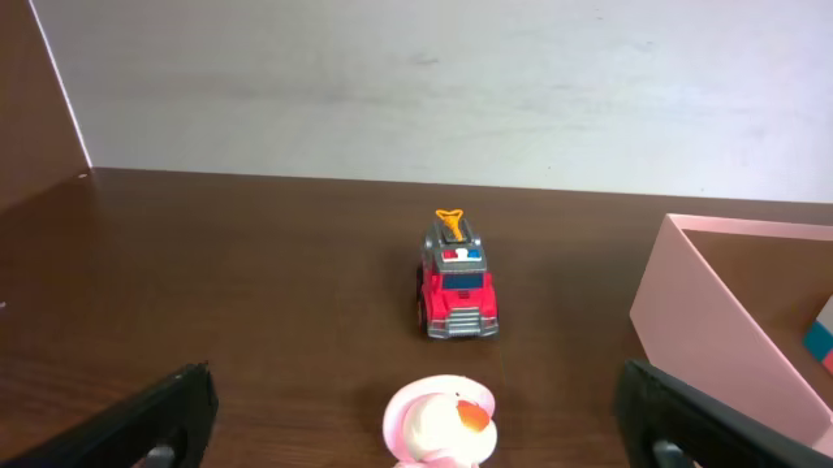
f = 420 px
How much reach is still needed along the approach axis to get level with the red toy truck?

0.205 metres

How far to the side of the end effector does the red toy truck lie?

0.033 metres to the right

